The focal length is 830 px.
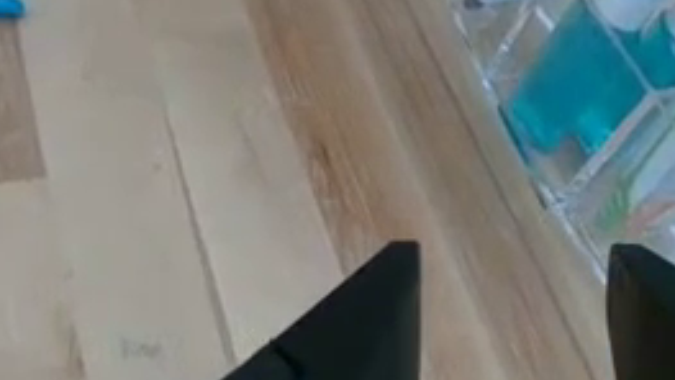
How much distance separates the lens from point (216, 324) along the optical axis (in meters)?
0.275

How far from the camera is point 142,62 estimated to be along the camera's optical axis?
322 mm

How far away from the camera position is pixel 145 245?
284mm

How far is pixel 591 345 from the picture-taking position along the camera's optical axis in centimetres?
30.7

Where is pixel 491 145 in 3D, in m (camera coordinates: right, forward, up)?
(0.065, 0.346, 0.019)

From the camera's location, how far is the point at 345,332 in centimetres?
7.9

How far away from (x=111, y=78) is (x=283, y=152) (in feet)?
0.223

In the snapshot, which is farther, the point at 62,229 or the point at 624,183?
the point at 624,183

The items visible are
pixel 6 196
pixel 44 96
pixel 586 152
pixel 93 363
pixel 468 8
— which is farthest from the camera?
pixel 468 8

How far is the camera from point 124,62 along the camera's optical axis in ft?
1.050

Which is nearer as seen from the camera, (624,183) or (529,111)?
(624,183)

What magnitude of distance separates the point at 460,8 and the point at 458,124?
6.7 centimetres

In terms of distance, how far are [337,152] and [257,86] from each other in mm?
41

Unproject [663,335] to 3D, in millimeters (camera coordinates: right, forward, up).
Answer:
(33, 82, -15)

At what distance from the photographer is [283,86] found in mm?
334

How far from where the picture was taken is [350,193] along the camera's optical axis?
0.315 m

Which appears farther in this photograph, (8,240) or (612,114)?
(612,114)

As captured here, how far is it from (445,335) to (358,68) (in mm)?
120

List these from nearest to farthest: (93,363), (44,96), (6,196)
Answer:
(93,363) → (6,196) → (44,96)

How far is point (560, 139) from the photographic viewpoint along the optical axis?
1.107 feet

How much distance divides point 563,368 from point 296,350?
0.798ft

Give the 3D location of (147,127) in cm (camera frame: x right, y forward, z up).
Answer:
(-6.7, 30.8, 2.3)

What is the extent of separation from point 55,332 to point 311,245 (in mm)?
86
